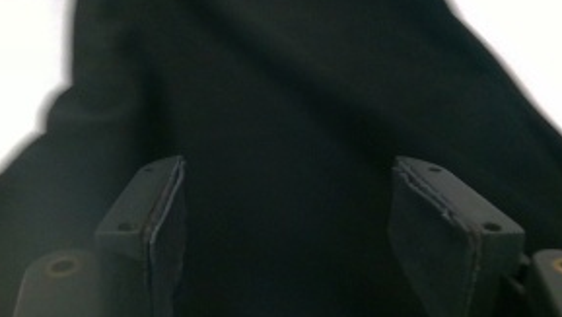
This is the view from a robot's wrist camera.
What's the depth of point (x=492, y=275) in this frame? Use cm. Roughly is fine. 7
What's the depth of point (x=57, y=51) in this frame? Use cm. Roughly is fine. 20
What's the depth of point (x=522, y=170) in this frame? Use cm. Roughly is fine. 18
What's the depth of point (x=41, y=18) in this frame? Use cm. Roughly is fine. 21
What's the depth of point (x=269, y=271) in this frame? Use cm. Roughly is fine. 15
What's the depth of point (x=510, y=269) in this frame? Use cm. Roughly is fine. 7
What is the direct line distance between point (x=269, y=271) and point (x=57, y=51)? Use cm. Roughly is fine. 15
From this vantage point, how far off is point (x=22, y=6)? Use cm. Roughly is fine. 21
